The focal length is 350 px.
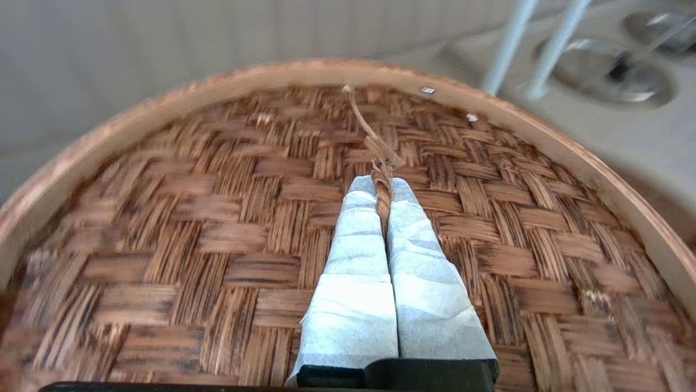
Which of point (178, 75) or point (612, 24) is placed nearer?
point (178, 75)

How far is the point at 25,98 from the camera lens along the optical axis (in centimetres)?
39.7

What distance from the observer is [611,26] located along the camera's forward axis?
924mm

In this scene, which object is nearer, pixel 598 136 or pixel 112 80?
pixel 112 80

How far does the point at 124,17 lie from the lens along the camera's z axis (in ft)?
1.29

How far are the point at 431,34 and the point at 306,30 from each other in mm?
270

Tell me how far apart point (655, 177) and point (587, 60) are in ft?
1.25

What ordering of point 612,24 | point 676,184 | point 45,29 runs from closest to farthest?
point 45,29 → point 676,184 → point 612,24

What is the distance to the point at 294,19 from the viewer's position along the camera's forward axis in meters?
0.50

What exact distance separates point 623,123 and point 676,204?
20.8 centimetres

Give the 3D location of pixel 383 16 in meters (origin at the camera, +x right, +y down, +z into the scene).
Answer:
(0.057, -0.305, 0.580)

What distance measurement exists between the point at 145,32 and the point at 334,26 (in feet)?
0.86

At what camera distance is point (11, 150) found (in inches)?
16.68

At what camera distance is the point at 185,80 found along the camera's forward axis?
47.5cm

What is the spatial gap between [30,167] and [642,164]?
0.95 meters

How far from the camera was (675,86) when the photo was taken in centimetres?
78.0

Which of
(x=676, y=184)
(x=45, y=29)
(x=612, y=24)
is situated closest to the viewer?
(x=45, y=29)

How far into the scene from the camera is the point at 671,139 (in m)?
0.67

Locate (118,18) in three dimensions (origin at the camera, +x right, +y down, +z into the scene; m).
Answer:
(-0.259, -0.204, 0.391)

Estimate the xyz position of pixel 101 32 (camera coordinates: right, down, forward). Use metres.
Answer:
(-0.278, -0.189, 0.392)

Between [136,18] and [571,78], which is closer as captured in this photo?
[136,18]

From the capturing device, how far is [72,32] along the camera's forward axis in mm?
378

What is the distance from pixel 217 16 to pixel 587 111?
2.338 ft
